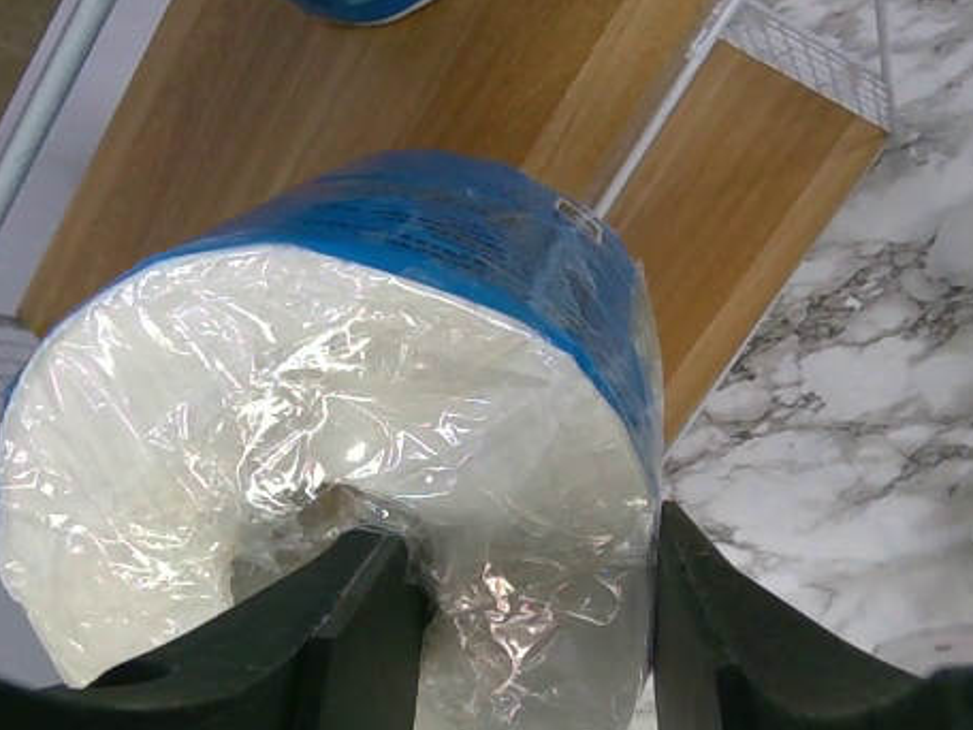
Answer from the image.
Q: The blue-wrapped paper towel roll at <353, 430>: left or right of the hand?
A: left
